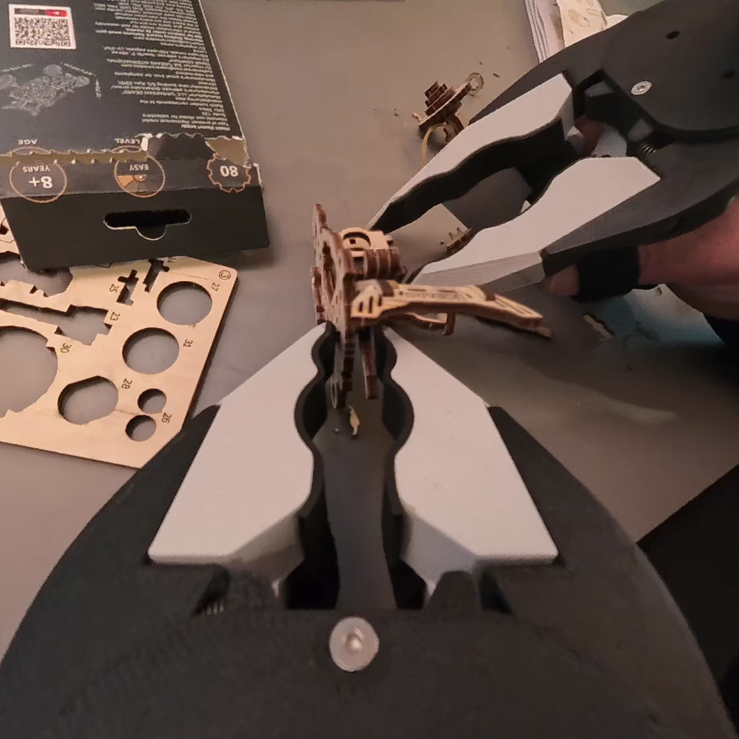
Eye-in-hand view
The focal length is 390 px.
- depth at pixel (682,141) (metres): 0.130
- pixel (597,119) distance from lens (metres): 0.160
- depth at pixel (169,190) (metres): 0.153
